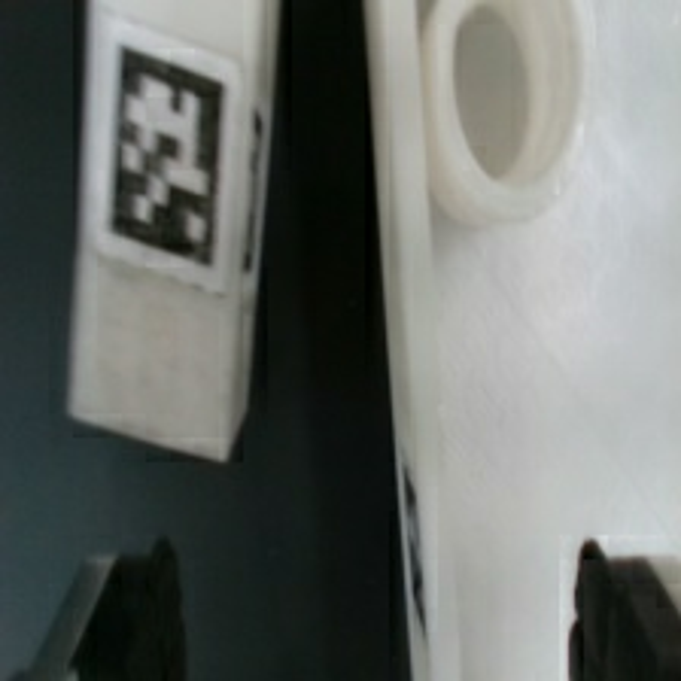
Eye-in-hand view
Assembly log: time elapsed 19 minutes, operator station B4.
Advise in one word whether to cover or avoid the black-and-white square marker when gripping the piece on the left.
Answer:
Avoid
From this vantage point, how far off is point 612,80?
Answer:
12.1 cm.
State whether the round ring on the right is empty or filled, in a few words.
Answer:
It looks empty
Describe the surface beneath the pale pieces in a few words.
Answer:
Dark, plain surface
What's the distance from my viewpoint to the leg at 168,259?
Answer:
9.0 cm.
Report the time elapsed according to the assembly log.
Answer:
19 minutes
